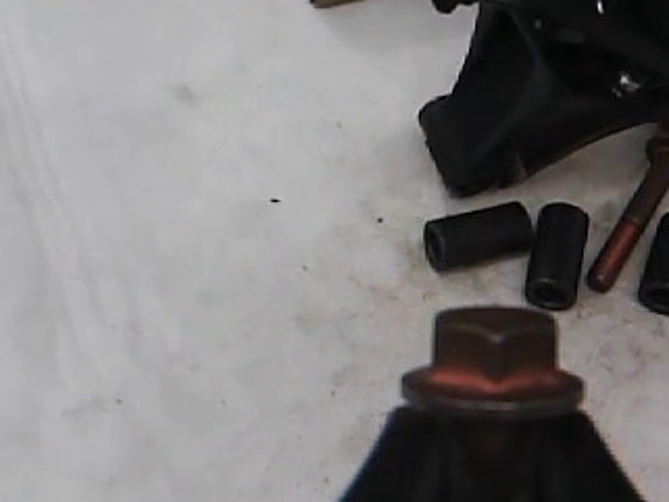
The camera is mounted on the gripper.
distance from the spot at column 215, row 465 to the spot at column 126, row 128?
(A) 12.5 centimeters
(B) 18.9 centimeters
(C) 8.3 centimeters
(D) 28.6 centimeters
A
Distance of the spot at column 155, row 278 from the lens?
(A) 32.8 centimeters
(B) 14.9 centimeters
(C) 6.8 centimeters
A
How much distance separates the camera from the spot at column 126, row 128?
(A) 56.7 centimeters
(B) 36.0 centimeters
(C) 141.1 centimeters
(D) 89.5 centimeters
B
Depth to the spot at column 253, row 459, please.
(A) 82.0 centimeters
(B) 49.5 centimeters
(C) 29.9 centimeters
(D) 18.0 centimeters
C
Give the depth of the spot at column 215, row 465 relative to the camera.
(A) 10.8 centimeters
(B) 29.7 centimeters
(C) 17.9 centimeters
B
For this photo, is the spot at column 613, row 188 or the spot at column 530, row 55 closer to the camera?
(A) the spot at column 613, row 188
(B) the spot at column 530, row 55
B
